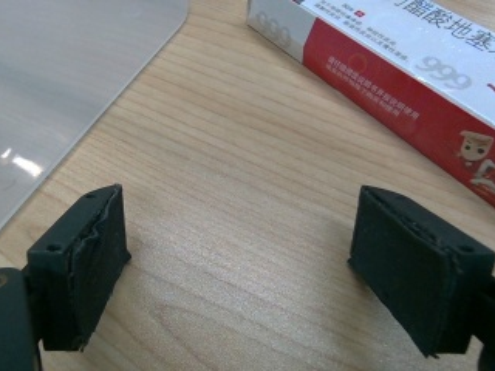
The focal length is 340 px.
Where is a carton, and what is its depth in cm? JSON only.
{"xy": [424, 85], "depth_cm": 11.1}
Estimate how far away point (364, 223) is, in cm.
8.5
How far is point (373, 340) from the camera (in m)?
0.094
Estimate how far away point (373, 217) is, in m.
0.082
